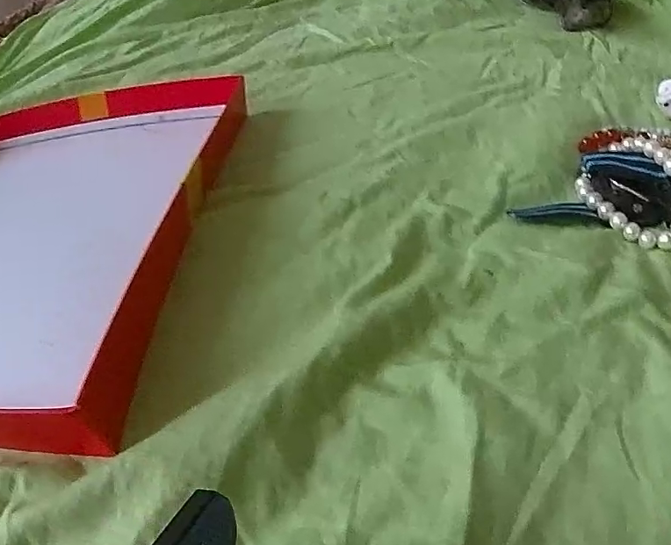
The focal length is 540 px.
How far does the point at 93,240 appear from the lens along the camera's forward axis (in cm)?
27.0

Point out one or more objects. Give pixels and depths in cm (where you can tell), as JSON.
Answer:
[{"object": "red box", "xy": [136, 313], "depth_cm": 20.4}, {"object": "pearl bracelet", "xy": [645, 235]}, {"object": "green cloth", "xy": [434, 366], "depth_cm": 18.4}]

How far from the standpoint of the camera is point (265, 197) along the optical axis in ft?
0.936

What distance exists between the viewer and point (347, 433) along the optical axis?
172mm

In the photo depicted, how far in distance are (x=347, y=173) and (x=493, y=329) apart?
0.431ft

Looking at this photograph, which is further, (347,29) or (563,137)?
(347,29)

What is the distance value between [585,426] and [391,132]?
21.2 centimetres

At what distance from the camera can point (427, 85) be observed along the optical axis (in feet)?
1.185

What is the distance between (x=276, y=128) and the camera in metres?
0.340

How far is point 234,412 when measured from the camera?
0.172 m

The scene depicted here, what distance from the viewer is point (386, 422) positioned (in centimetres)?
17.2

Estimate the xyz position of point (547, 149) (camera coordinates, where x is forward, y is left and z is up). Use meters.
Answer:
(0.287, -0.118, 0.073)

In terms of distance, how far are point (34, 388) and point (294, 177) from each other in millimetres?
171

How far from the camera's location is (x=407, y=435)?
167 millimetres

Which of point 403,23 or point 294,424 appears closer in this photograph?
point 294,424

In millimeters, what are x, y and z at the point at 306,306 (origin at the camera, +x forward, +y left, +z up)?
(219, 12, -14)

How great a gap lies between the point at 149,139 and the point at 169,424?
23.1cm

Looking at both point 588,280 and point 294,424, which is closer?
point 294,424
